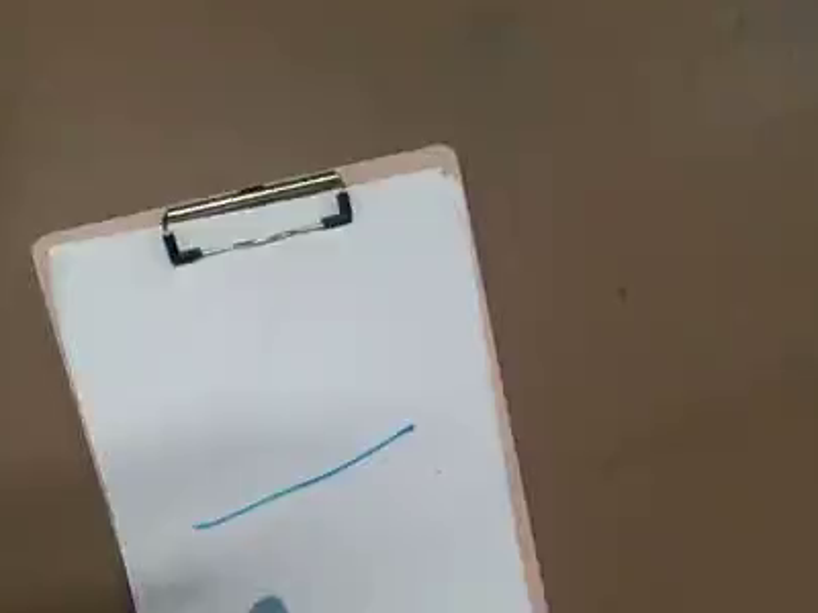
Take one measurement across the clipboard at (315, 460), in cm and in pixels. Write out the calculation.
Actual size ≈ 21.9 cm
Endpoints: (110, 507), (507, 418)
Apparent size = sqrt((507 - 110)^2 + (507 - 418)^2) = 407 px
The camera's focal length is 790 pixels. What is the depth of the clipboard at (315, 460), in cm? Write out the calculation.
Distance = focal length * actual size / apparent size = 790 * 21.9 / 407 = 42.5 cm
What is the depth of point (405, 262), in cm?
41.4
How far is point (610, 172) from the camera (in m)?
0.435
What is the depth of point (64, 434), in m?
0.394
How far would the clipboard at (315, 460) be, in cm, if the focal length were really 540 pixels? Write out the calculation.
Distance = focal length * actual size / apparent size = 540 * 21.9 / 407 = 29.1 cm
